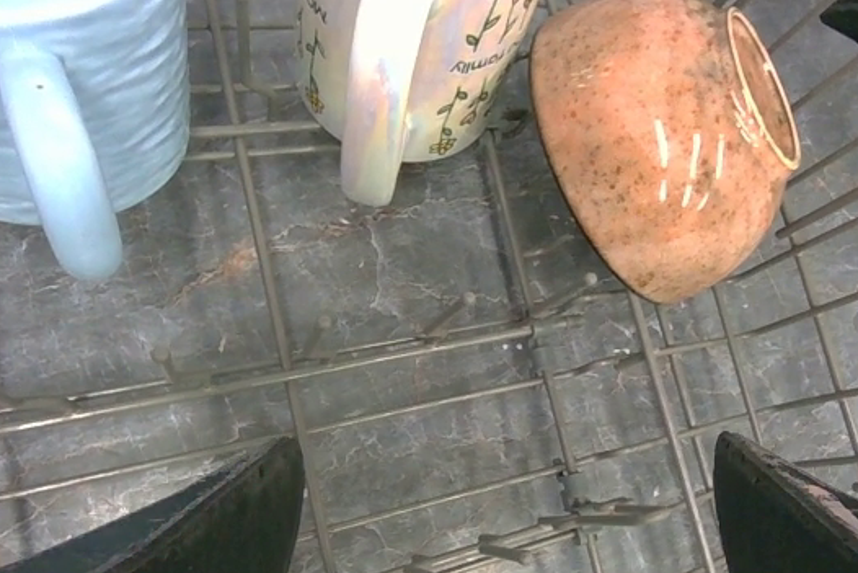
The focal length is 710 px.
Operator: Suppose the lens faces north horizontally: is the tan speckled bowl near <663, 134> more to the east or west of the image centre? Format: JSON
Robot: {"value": "east"}
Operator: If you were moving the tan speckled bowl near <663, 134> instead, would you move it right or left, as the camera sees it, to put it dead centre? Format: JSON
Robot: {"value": "left"}
